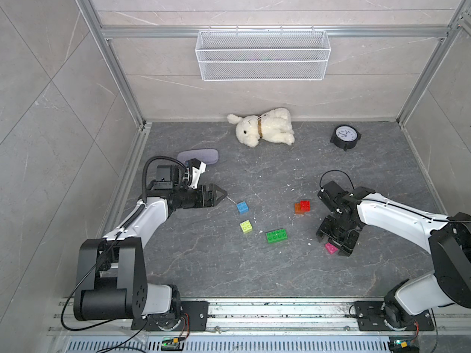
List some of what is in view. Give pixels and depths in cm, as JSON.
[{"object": "white plush dog toy", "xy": [274, 124], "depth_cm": 107.7}, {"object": "white vented cable tray", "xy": [79, 345], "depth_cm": 71.7}, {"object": "black round clock", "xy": [345, 137], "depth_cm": 113.6}, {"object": "lime lego brick", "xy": [246, 226], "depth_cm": 90.1}]
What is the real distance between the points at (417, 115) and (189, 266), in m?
1.100
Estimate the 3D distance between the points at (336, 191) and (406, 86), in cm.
66.8
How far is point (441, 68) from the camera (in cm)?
102.7
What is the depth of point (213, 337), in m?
0.724
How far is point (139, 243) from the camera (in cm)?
45.9
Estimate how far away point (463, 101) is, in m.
0.915
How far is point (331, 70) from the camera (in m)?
1.060
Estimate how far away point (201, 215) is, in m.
0.945
